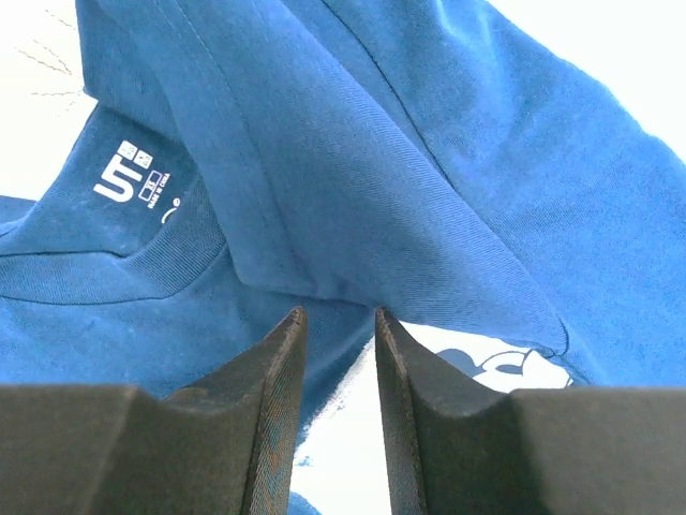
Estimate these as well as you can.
- Camera-to-spot at pixel [407, 450] range?
[1] 6.9 centimeters
[2] 1.9 centimeters
[3] 3.6 centimeters
- 1
- How far off is the spot at pixel [233, 370] from whoever took this picture?
[1] 8.9 centimeters
[2] 12.7 centimeters
- 1
- What is the depth value of the spot at pixel [630, 338]?
[1] 28.3 centimeters
[2] 75.4 centimeters
[3] 17.3 centimeters
[4] 46.2 centimeters
- 3
- I'd like the distance from the camera to the spot at pixel [587, 320].
[1] 37.5 centimeters
[2] 17.2 centimeters
[3] 81.9 centimeters
[4] 7.9 centimeters
- 2
